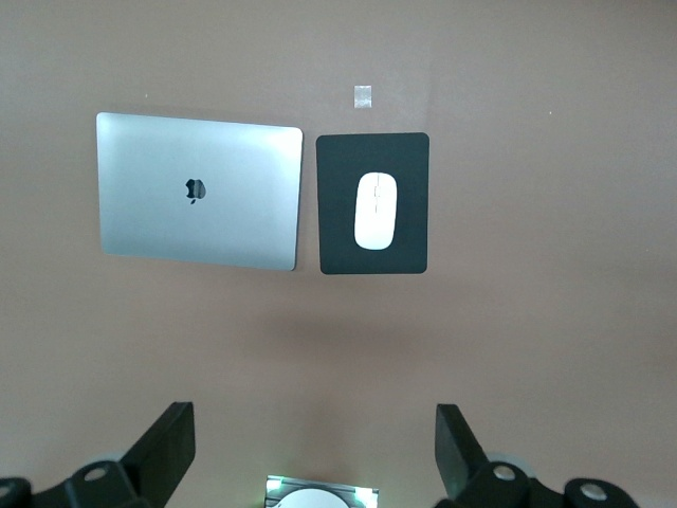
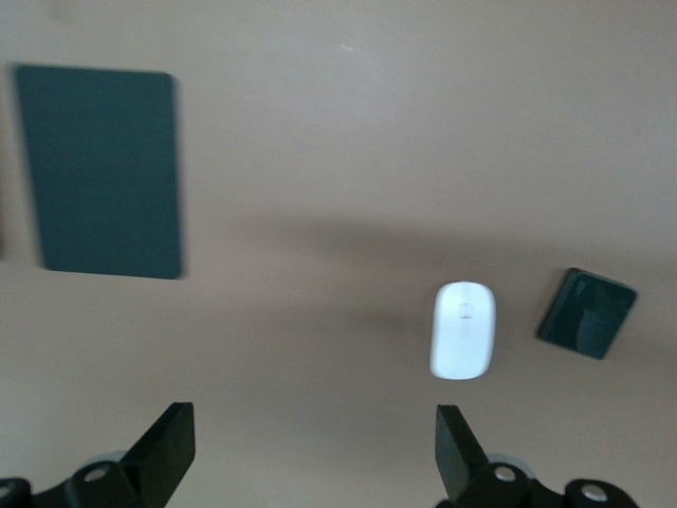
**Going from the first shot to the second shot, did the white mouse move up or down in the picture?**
Down.

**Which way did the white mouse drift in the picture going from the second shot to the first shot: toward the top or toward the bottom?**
Toward the top.

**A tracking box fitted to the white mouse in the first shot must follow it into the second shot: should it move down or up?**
Down.

